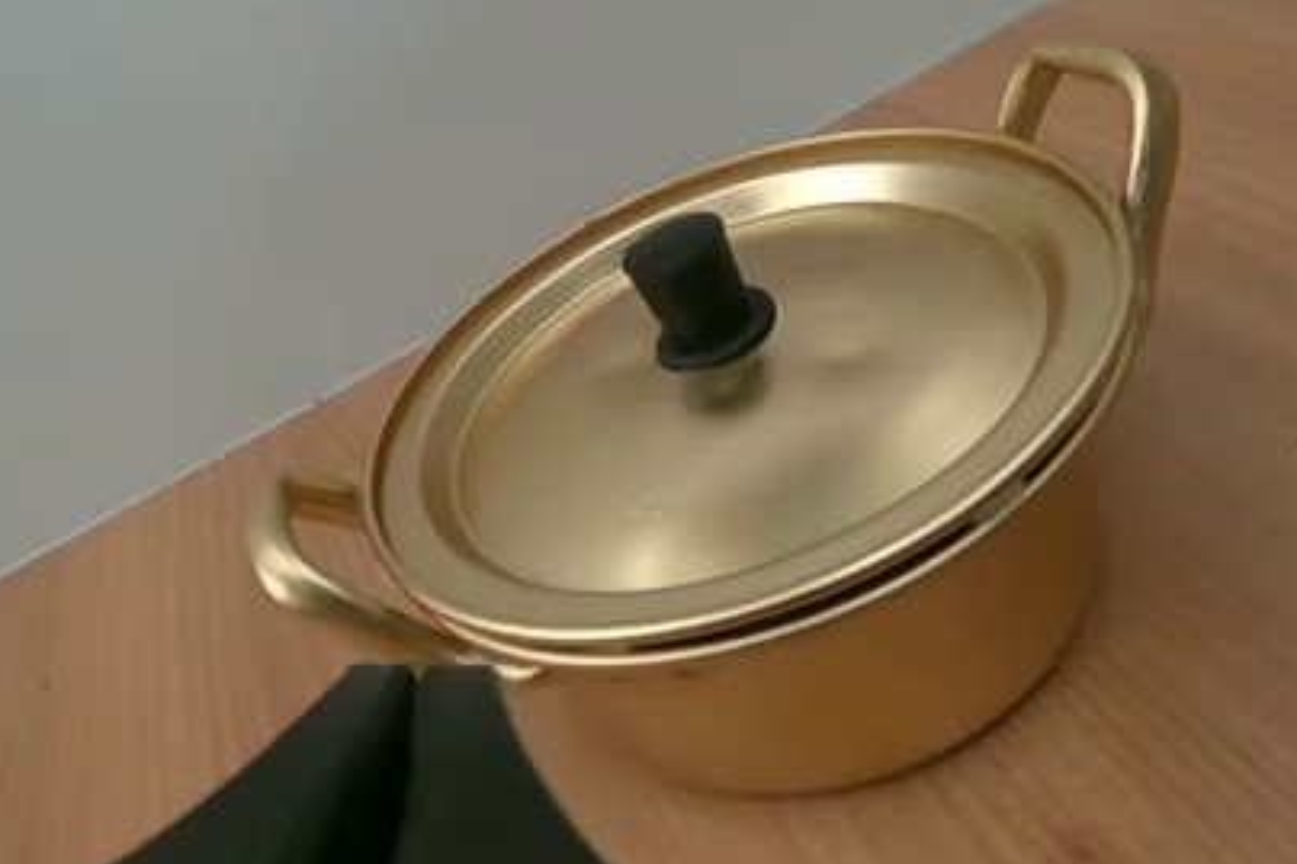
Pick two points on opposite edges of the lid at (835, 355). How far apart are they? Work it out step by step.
Actual size ≈ 16.4 cm
Edge pixels: (377, 527), (1129, 245)
Apparent size = √((1129 − 377)² + (527 − 245)²) = 803 px
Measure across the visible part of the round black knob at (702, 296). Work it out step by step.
Actual size ≈ 3.1 cm
Edge pixels: (674, 220), (727, 361)
Apparent size = √((727 − 674)² + (361 − 220)²) = 151 px
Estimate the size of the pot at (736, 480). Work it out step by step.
Actual size ≈ 15.4 cm
Edge pixels: (348, 630), (1135, 351)
Apparent size = √((1135 − 348)² + (630 − 351)²) = 835 px
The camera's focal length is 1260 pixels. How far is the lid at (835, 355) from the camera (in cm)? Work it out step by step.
Distance = focal length × actual size ÷ apparent size = 1260 × 16.4 ÷ 803 = 25.7 cm
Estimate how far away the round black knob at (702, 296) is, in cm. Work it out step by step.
Distance = focal length × actual size ÷ apparent size = 1260 × 3.1 ÷ 151 = 25.9 cm
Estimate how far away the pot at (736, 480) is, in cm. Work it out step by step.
Distance = focal length × actual size ÷ apparent size = 1260 × 15.4 ÷ 835 = 23.2 cm
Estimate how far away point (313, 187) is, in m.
0.463
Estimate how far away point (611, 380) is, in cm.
27.9
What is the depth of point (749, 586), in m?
0.208
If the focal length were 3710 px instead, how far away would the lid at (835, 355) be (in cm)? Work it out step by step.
Distance = focal length × actual size ÷ apparent size = 3710 × 16.4 ÷ 803 = 75.8 cm
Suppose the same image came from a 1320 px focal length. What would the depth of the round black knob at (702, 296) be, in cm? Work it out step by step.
Distance = focal length × actual size ÷ apparent size = 1320 × 3.1 ÷ 151 = 27.1 cm
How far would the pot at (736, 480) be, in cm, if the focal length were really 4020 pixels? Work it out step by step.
Distance = focal length × actual size ÷ apparent size = 4020 × 15.4 ÷ 835 = 74.1 cm
